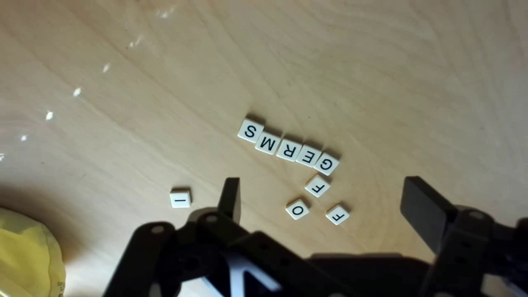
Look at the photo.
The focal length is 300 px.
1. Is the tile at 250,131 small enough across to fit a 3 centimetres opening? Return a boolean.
True
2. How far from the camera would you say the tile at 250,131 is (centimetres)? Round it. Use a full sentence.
Seen from the camera, the tile at 250,131 lies at a depth of 27 centimetres.
